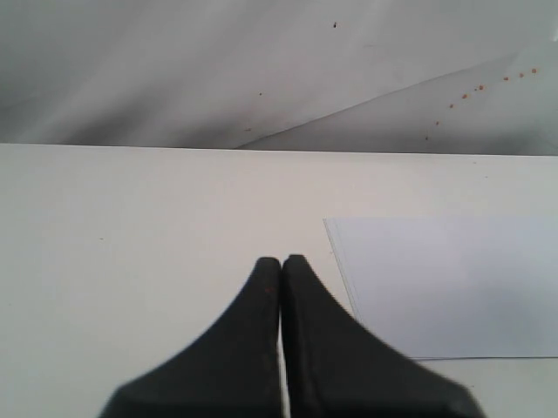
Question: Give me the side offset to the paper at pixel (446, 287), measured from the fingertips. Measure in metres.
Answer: About 0.170 metres to the right.

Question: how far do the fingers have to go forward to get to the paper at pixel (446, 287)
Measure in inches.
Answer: About 10.8 inches.

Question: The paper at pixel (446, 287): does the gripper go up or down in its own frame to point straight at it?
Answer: Shift down.

